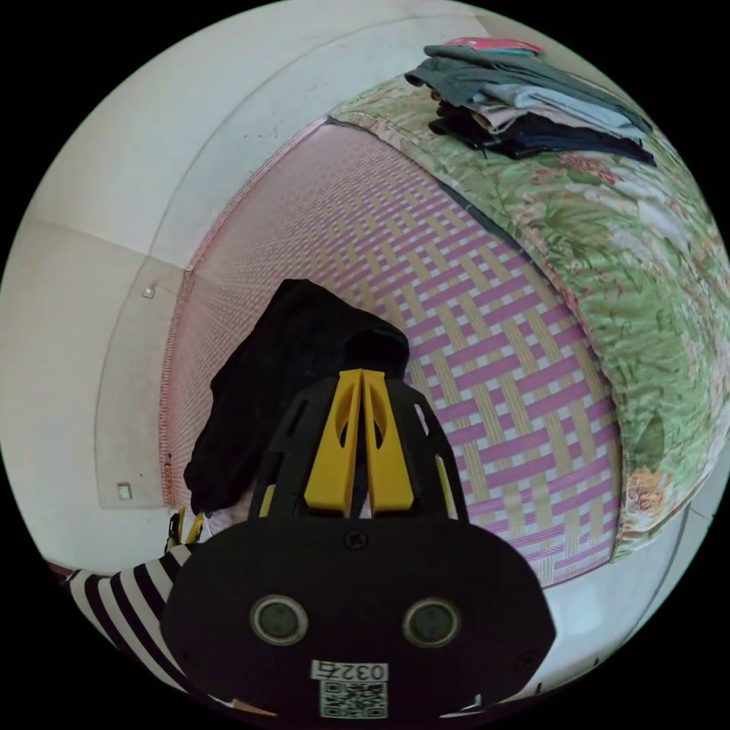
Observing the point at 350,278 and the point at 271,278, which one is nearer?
the point at 350,278

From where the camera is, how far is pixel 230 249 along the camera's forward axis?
0.711 m

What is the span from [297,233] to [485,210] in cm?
39.1

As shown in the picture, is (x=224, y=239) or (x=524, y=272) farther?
(x=224, y=239)

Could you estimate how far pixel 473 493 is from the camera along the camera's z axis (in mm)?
159

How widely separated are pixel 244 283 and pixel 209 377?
29.2 centimetres

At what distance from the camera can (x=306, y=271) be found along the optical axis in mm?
355

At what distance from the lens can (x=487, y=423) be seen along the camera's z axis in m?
0.167

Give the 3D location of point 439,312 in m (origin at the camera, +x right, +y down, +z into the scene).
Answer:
(0.080, -0.063, 0.212)

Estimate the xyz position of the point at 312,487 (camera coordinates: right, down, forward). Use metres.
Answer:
(-0.016, 0.037, 0.061)

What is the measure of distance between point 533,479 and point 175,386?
1.311 m

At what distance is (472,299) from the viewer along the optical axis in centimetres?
19.5

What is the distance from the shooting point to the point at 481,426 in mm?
170

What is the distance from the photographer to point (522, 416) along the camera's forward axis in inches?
5.98

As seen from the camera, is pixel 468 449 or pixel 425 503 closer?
pixel 425 503

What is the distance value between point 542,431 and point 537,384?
4.1cm

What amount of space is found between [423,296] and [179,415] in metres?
1.055

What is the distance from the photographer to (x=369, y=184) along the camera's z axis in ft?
1.065

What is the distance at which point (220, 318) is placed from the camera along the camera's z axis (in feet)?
1.878

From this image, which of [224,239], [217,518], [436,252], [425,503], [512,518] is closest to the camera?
[425,503]

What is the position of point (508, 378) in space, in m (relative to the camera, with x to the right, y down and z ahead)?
(0.128, 0.005, 0.165)

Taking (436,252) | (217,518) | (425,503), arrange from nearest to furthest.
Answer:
(425,503) < (436,252) < (217,518)

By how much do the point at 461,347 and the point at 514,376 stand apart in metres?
0.058
